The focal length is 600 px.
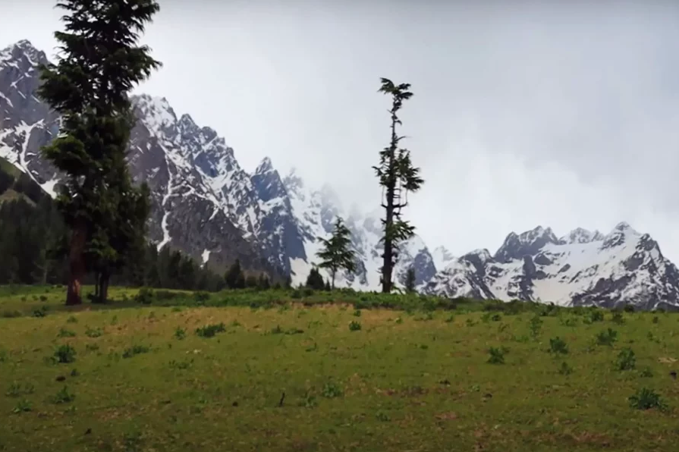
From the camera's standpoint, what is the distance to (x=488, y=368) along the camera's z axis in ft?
49.7

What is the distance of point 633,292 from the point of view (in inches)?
2158

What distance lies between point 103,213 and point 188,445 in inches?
773

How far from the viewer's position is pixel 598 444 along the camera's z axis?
10.6m

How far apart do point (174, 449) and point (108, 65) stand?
23.2m

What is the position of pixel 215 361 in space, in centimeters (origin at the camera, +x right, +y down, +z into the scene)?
(-337, 367, 1630)

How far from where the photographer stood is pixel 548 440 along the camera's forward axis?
1076 centimetres

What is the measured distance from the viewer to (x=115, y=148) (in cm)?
2917

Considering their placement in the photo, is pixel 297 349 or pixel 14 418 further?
pixel 297 349

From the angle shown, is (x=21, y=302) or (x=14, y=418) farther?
(x=21, y=302)

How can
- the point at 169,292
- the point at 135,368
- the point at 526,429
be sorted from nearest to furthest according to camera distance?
the point at 526,429 < the point at 135,368 < the point at 169,292

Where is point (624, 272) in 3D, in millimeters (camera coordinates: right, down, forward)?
(24373, 3992, 51787)

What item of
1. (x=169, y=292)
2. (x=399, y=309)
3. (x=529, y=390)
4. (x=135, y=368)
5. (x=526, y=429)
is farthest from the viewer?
(x=169, y=292)

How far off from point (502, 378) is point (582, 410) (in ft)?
7.96

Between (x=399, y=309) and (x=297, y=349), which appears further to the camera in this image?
(x=399, y=309)

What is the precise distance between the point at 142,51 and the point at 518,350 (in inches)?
902

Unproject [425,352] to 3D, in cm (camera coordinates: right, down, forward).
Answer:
(243, 355, 1695)

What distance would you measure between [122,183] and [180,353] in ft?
49.6

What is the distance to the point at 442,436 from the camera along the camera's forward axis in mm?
10995

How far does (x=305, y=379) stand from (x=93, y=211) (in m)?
17.8

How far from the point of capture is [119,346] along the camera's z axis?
730 inches

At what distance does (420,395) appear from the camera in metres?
13.2

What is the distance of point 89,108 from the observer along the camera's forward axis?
28.5 m
